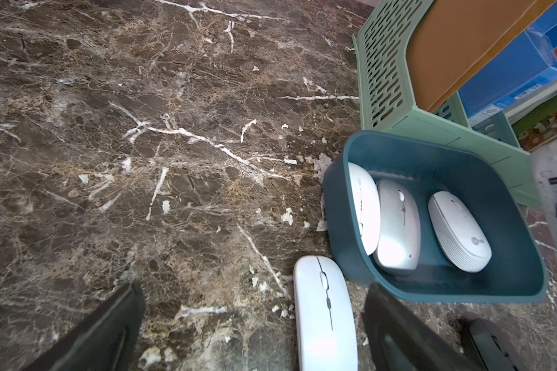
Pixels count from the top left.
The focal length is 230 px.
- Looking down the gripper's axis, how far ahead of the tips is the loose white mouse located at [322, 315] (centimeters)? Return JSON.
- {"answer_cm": 6.8}
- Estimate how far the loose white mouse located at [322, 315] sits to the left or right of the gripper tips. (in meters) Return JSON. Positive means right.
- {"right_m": 0.064}
